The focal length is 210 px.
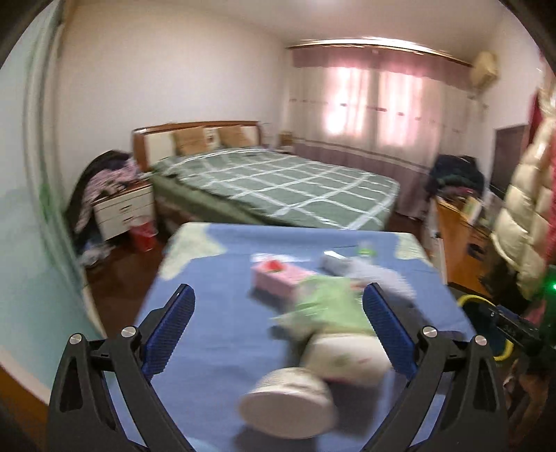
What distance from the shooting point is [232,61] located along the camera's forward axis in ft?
7.259

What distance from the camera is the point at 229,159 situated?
217.0cm

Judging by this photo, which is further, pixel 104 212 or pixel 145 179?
pixel 145 179

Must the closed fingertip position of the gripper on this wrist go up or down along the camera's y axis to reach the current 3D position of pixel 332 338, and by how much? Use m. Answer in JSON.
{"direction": "down", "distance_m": 0.074}

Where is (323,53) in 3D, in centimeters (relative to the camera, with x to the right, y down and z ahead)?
(76.2, -281.7, 251.5)

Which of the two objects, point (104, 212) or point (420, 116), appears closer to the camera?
point (104, 212)

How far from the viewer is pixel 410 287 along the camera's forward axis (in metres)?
0.361

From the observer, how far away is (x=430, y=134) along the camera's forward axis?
209.5 centimetres

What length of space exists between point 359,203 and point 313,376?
1264mm

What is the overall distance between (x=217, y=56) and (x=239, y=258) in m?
2.869

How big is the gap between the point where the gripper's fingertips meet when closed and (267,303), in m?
0.217

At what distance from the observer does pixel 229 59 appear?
2.164 metres

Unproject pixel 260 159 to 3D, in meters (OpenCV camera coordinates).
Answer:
(-0.180, -0.814, 2.396)

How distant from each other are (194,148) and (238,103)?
3.521 ft

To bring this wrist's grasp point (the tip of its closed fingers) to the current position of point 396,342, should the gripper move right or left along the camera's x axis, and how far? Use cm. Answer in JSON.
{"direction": "right", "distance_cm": 5.0}

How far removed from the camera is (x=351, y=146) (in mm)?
2885

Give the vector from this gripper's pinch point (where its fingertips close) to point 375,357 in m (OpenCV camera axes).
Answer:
(0.094, 0.086, 0.028)

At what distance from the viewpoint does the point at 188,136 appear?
2048 mm

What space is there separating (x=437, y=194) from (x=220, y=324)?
245.4cm

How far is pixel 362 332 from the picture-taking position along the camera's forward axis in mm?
190

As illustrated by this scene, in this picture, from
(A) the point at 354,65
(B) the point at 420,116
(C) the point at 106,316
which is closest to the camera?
(C) the point at 106,316

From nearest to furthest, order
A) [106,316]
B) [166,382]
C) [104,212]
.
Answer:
[166,382] → [106,316] → [104,212]

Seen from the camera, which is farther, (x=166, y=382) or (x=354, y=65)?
(x=354, y=65)

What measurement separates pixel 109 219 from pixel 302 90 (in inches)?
129.95

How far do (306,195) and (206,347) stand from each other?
1182 mm

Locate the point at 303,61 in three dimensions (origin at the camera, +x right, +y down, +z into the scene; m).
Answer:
(0.471, -2.824, 2.766)

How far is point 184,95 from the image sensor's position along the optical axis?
194.9 cm
